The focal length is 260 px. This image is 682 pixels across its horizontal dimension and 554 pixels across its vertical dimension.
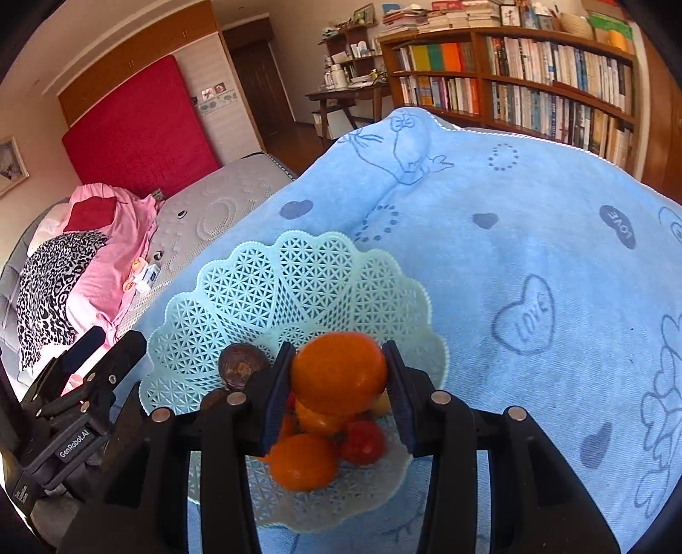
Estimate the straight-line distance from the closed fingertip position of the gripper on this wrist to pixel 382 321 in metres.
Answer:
0.07

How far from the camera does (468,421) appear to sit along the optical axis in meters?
0.06

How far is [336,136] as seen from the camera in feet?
8.87

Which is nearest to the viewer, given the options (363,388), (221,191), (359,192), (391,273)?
(363,388)

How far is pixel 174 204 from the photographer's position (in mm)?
1782

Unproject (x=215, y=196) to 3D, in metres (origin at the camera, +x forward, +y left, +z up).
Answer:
(1.563, 0.828, 0.569)

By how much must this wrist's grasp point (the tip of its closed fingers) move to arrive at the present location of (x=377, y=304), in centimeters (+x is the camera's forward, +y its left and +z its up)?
(6.6, -2.8, 1.9)

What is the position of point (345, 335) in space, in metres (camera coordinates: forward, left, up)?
(0.105, -0.003, -0.022)

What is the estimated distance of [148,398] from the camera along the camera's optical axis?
141mm

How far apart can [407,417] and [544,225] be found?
0.28 meters

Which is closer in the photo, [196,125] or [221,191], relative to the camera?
[221,191]

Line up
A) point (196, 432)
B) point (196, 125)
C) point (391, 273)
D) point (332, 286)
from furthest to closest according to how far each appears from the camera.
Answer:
1. point (196, 125)
2. point (332, 286)
3. point (391, 273)
4. point (196, 432)

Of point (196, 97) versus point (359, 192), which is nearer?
point (359, 192)

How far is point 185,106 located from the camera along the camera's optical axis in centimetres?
212.1

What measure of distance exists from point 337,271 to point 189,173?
320.8 centimetres

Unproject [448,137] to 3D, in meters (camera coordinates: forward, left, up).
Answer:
(0.377, -0.190, 0.249)

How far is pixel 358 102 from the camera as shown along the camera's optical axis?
2.42m

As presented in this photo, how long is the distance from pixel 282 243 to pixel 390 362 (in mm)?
153

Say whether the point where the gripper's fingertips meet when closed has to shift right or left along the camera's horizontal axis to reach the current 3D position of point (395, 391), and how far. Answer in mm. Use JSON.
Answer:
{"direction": "right", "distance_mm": 19}

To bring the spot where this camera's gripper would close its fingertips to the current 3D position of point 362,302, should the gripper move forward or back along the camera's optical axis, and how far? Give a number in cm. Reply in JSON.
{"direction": "forward", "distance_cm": 7.4}

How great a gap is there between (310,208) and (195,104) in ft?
11.54

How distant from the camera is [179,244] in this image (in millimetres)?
1203

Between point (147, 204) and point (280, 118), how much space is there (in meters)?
3.86

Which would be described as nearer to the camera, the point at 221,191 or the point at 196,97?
the point at 221,191

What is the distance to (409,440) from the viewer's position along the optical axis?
0.208 ft

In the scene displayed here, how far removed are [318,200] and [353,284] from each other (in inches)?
4.42

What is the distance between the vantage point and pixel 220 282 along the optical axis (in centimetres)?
21.6
